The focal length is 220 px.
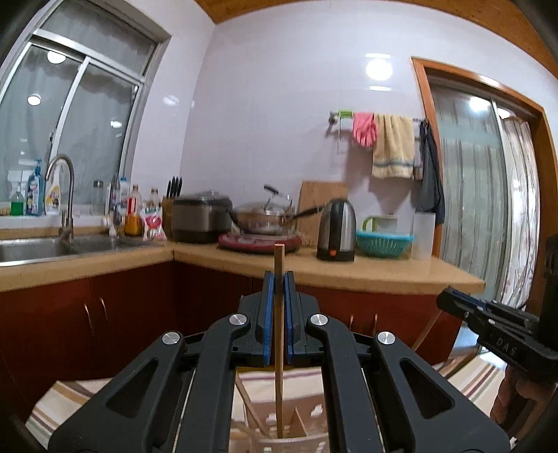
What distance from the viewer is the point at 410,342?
1.686 ft

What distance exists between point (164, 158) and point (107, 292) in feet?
3.695

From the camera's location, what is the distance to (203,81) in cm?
144.4

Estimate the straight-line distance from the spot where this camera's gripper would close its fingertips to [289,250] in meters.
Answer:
0.749

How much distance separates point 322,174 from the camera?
1.163 m

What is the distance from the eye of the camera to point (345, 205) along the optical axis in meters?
0.749

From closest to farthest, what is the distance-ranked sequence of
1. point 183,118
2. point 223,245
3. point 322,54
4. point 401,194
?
point 223,245
point 401,194
point 322,54
point 183,118

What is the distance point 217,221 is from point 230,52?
1.507m

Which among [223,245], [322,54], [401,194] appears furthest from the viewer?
[322,54]

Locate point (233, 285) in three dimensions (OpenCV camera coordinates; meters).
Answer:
(-0.155, 0.203, 0.700)

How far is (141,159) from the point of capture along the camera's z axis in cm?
112.7

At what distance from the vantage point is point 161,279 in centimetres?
72.1

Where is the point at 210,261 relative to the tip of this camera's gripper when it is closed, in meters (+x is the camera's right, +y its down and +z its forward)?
(-0.243, 0.092, 0.590)

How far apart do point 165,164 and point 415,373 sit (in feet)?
5.332

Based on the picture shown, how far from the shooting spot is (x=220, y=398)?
0.041 meters

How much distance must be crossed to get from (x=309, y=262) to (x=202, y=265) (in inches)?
14.98

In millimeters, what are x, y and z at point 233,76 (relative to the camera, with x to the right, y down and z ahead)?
(-359, -1146, 1346)

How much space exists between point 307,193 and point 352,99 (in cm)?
65.7

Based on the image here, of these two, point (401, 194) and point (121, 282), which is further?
point (401, 194)

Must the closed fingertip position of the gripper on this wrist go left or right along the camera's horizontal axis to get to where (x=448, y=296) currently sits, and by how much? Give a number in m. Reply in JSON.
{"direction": "right", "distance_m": 0.156}

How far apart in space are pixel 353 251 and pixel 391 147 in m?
0.591

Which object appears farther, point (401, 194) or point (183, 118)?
point (183, 118)

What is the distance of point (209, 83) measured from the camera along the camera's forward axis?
4.661ft

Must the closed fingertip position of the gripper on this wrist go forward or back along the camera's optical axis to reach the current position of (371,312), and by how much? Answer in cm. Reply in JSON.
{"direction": "forward", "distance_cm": 42.4}

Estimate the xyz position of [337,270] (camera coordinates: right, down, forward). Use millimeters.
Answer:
(179, 141, 638)

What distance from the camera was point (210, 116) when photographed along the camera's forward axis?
140.6 centimetres

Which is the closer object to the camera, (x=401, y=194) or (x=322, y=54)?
(x=401, y=194)
